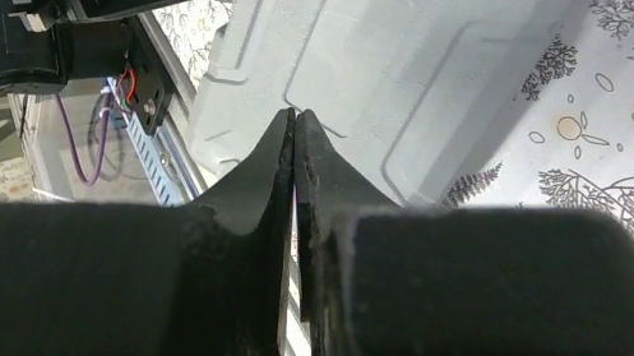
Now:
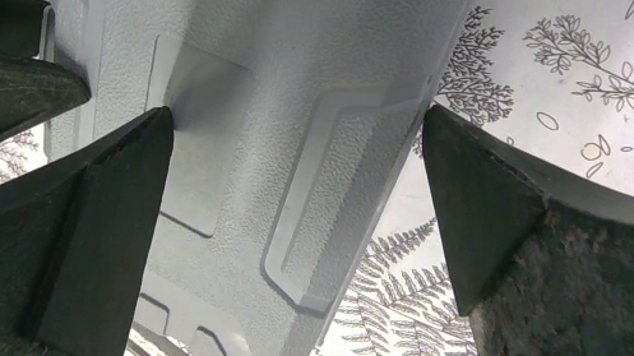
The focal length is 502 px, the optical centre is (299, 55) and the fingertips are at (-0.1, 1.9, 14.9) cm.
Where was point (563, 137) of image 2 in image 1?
[617, 99]
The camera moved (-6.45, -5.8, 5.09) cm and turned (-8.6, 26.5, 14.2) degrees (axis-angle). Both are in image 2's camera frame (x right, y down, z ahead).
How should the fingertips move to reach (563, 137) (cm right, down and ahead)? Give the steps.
Same point in image 1: (617, 99)
Lens distortion: small
Corrected for the turn = (617, 99) rotated by (8.6, -26.5, -14.2) degrees = (345, -20)
Disparity in x = 345 - 563 = -218 px
Pixels from centre = 345 - 299 = 46 px
Depth = (focal length * move right - pixels from centre * move ahead) / disparity = (502 * (-6.45) - 46 * 5.09) / (-218) = (-3237.9 - 234.14) / (-218) = -3472.04 / (-218) = 15.9 cm
Right of the camera = (x - centre x) * depth / focal length = (563 - 299) * 15.9 / 502 = 8.4 cm
Down from the camera = (y - centre y) * depth / focal length = (137 - 55) * 15.9 / 502 = 2.6 cm
Offset = (right, down, depth) - fingertips = (8.4, 2.6, 15.9) - (-0.1, 1.9, 14.9) = (8.5, 0.7, 1.0) cm
Would the fingertips close on that exact spot? no
